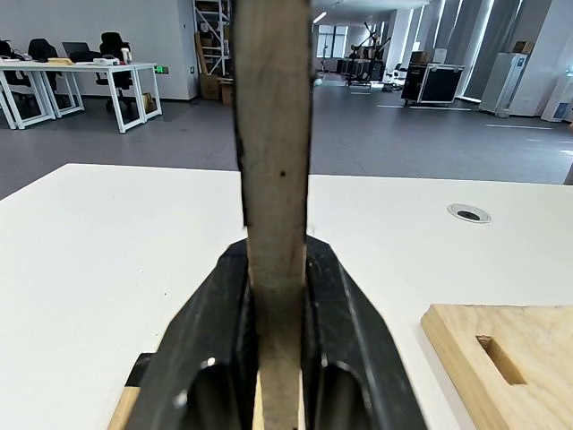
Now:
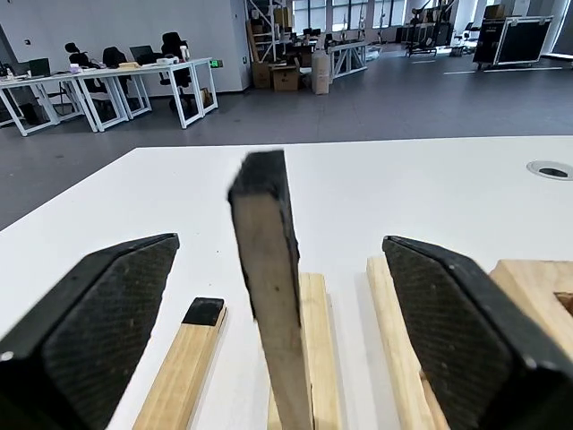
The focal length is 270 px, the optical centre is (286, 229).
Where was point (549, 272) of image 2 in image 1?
[471, 316]
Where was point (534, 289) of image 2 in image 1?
[460, 334]
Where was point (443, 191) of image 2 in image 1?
[383, 229]
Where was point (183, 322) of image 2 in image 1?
[127, 384]
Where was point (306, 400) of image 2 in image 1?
out of view
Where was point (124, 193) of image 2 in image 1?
[51, 220]
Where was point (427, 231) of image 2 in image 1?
[371, 270]
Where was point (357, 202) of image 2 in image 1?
hidden
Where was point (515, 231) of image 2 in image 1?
[441, 271]
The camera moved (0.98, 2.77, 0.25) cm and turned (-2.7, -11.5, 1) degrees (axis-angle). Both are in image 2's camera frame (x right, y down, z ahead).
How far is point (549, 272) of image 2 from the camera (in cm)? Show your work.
In image 1: (471, 316)
Lens distortion: small
Without the rotation = (471, 316) rotated by (2.7, 11.5, -1) degrees = (563, 312)
Parallax in y = 312 - 272 = 40 px
Pixels from centre = 312 - 229 = 83 px
Depth = (focal length · move down - pixels from centre · move ahead) / parallax = (270 · 2.77 - 83 · 0.25) / 40 = (747.9 - 20.75) / 40 = 727.15 / 40 = 18.2 cm
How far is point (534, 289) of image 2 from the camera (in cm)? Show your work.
In image 1: (460, 334)
Lens distortion: small
Without the rotation = (460, 334) rotated by (2.7, 11.5, -1) degrees = (547, 332)
Parallax in y = 332 - 289 = 43 px
Pixels from centre = 332 - 229 = 103 px
Depth = (focal length · move down - pixels from centre · move ahead) / parallax = (270 · 2.77 - 103 · 0.25) / 43 = (747.9 - 25.75) / 43 = 722.15 / 43 = 16.8 cm
